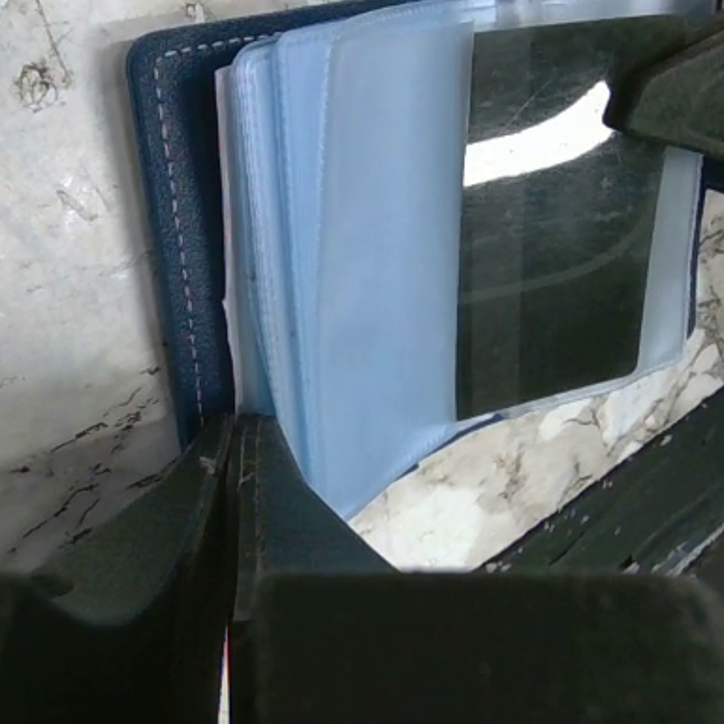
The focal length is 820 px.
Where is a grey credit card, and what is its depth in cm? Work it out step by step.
Pixel: (559, 177)
Edges: (554, 393), (581, 23)
Size in the image = sqrt((581 - 554)^2 + (393 - 23)^2) = 371 px
True size ≈ 8.5 cm
Depth = focal length * true size / size in the image = 820 * 8.5 / 371 = 18.8 cm
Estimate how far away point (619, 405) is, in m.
0.251
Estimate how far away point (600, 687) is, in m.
0.031
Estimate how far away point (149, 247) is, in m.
0.135
